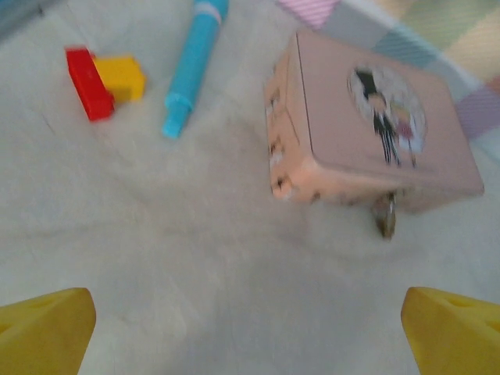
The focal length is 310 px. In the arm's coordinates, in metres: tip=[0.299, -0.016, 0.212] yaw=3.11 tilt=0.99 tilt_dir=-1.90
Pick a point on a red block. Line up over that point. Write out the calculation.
Red block: pixel (87, 83)
Spot straight below the gripper: (151, 328)
Gap right in the image ≈ -0.089 m
Gap up in the image ≈ 0.199 m
Image right, in the arm's axes = (cos(yaw), sin(yaw)) = (cos(3.11), sin(3.11)) = (-1.000, 0.032)
Image up, in the arm's axes = (-sin(yaw), cos(yaw)) = (-0.032, -1.000)
Move = gap right · image right + gap up · image up = -0.089 · (-1.000, 0.032) + 0.199 · (-0.032, -1.000) = (0.083, -0.202) m
Target = tip + move = (0.299, -0.016) + (0.083, -0.202) = (0.382, -0.218) m
Distance to move = √(0.083² + (-0.202)²) = 0.218 m
Lined up to begin with (within 0.02 m)? 0.218 ≥ 0.02, so no
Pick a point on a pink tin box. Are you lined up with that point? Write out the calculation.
Pink tin box: pixel (367, 117)
Spot straight below the gripper: (151, 328)
Gap right in the image ≈ 0.182 m
Gap up in the image ≈ 0.203 m
Image right, in the arm's axes = (cos(yaw), sin(yaw)) = (cos(3.11), sin(3.11)) = (-1.000, 0.032)
Image up, in the arm's axes = (-sin(yaw), cos(yaw)) = (-0.032, -1.000)
Move = gap right · image right + gap up · image up = 0.182 · (-1.000, 0.032) + 0.203 · (-0.032, -1.000) = (-0.188, -0.197) m
Target = tip + move = (0.299, -0.016) + (-0.188, -0.197) = (0.111, -0.213) m
Distance to move = √((-0.188)² + (-0.197)²) = 0.272 m
Lined up (within 0.02 m)? 0.272 ≥ 0.02, so no
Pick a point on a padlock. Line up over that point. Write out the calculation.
Padlock: pixel (385, 216)
Spot straight below the gripper: (151, 328)
Gap right in the image ≈ 0.256 m
Gap up in the image ≈ 0.127 m
Image right, in the arm's axes = (cos(yaw), sin(yaw)) = (cos(3.11), sin(3.11)) = (-1.000, 0.032)
Image up, in the arm's axes = (-sin(yaw), cos(yaw)) = (-0.032, -1.000)
Move = gap right · image right + gap up · image up = 0.256 · (-1.000, 0.032) + 0.127 · (-0.032, -1.000) = (-0.260, -0.119) m
Target = tip + move = (0.299, -0.016) + (-0.260, -0.119) = (0.039, -0.135) m
Distance to move = √((-0.260)² + (-0.119)²) = 0.286 m
Lined up to begin with (within 0.02 m)? 0.286 ≥ 0.02, so no
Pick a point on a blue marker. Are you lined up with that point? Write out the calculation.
Blue marker: pixel (194, 66)
Spot straight below the gripper: (151, 328)
Gap right in the image ≈ 0.004 m
Gap up in the image ≈ 0.256 m
Image right, in the arm's axes = (cos(yaw), sin(yaw)) = (cos(3.11), sin(3.11)) = (-1.000, 0.032)
Image up, in the arm's axes = (-sin(yaw), cos(yaw)) = (-0.032, -1.000)
Move = gap right · image right + gap up · image up = 0.004 · (-1.000, 0.032) + 0.256 · (-0.032, -1.000) = (-0.012, -0.256) m
Target = tip + move = (0.299, -0.016) + (-0.012, -0.256) = (0.287, -0.272) m
Distance to move = √((-0.012)² + (-0.256)²) = 0.256 m
Lined up (within 0.02 m)? 0.256 ≥ 0.02, so no
